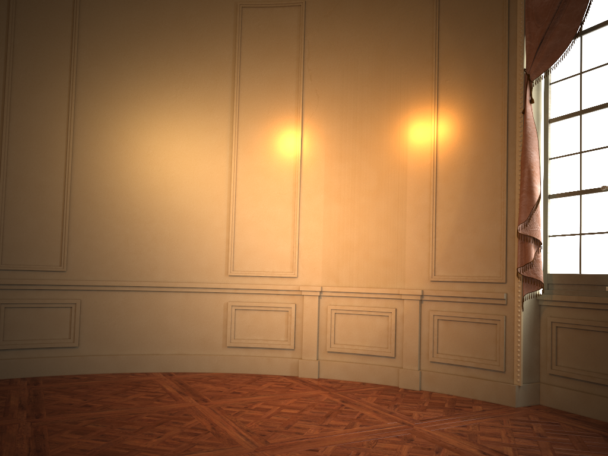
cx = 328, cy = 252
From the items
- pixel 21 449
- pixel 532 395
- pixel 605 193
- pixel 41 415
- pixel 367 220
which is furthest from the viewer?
pixel 367 220

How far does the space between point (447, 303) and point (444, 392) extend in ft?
2.53

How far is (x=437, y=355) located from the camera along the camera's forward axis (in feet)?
15.1

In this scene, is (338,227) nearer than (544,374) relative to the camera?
No

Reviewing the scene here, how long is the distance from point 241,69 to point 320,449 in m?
3.95

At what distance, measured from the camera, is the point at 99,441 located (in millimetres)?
3030

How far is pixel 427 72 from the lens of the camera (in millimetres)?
4834

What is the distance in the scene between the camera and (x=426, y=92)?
15.9 feet

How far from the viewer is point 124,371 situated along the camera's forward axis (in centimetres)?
510

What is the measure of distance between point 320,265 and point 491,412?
210 cm

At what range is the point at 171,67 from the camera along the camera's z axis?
5.35 m

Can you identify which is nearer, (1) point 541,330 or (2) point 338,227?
(1) point 541,330

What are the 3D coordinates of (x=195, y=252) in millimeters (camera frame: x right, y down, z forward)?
(-1337, 3, 5307)

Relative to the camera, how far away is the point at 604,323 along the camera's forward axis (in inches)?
149

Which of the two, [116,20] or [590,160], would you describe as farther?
[116,20]

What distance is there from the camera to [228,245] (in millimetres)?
5326

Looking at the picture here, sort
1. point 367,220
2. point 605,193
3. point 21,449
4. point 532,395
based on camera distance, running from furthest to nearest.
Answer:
point 367,220
point 532,395
point 605,193
point 21,449

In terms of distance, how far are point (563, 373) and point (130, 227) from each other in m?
4.11

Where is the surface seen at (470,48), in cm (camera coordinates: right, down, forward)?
(124, -177, 459)

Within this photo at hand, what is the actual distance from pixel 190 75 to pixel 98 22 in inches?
38.7

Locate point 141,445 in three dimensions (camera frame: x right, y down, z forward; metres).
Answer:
(-1.06, 1.09, 2.99)

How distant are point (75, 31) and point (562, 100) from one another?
4.47 metres

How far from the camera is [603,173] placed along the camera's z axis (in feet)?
12.7
